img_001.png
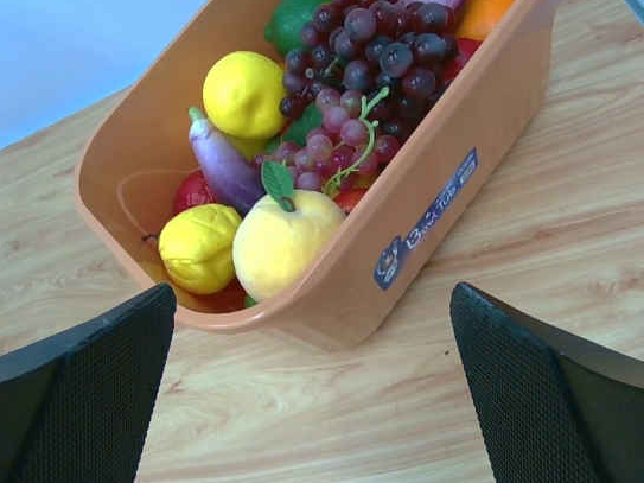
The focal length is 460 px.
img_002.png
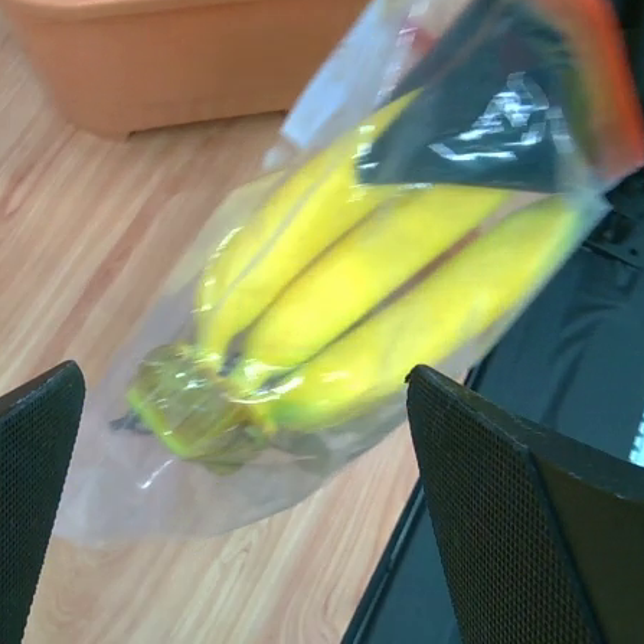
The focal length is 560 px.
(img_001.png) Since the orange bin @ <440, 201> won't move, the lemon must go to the right in the image to meet it.
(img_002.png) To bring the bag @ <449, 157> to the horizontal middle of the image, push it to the left.
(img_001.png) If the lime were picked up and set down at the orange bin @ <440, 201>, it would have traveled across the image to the right.
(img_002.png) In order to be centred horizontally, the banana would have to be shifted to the left.
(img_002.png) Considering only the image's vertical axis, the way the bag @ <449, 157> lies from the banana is up.
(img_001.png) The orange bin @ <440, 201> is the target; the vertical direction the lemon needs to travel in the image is down.
